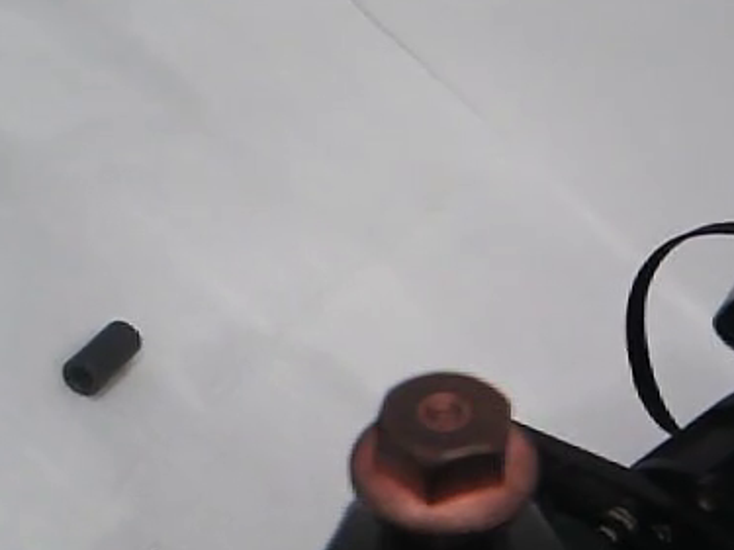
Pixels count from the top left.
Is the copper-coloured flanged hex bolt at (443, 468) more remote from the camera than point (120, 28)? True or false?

False.

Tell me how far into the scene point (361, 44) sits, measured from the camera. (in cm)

Approximately 78.3 centimetres.

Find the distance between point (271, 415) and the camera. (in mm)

Approximately 468 millimetres.

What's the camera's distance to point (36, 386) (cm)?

Approximately 41.1 centimetres.

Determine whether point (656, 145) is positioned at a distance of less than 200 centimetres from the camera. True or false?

True.

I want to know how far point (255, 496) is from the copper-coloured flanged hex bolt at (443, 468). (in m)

Approximately 0.354 metres.

